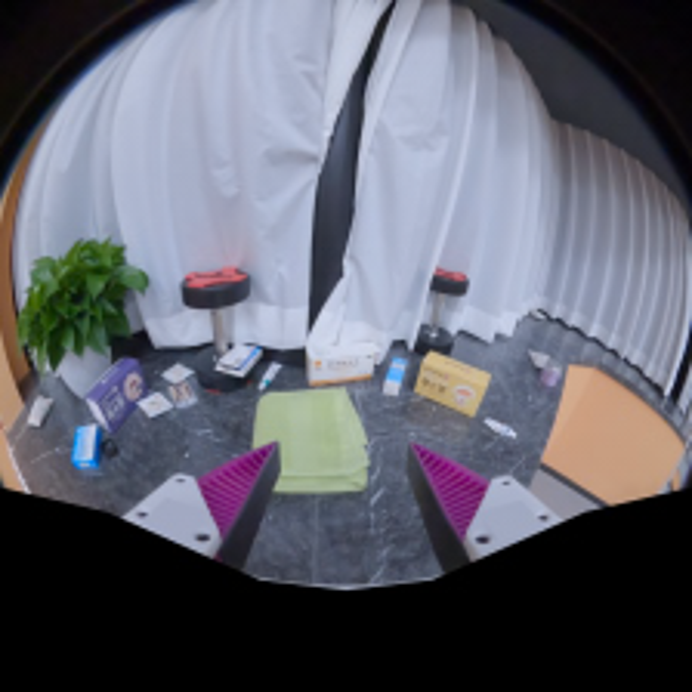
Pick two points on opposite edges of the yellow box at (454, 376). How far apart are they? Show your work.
Physical span ≈ 11.3 cm
Opposite edges: (442, 404), (461, 361)
Span in the image = √((461 - 442)² + (404 - 361)²) = 47 px
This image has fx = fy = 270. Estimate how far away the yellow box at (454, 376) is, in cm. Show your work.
Depth = focal length × physical span / span in the image = 270 × 11.3 / 47 = 64.9 cm
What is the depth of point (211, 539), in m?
0.060
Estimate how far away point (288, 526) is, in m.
0.338
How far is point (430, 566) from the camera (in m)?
0.283
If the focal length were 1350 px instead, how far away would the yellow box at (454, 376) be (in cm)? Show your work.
Depth = focal length × physical span / span in the image = 1350 × 11.3 / 47 = 324.6 cm
